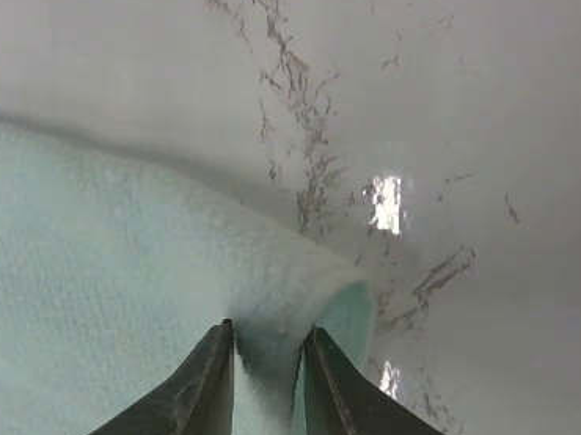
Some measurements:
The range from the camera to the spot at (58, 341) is 8.3in.
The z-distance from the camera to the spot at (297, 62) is 6.4in.
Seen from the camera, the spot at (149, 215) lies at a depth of 7.2in.
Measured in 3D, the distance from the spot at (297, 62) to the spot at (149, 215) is 2.4in.
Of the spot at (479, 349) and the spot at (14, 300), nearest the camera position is the spot at (479, 349).
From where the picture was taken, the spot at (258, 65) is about 6.7in away.
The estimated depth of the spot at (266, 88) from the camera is 6.6in.
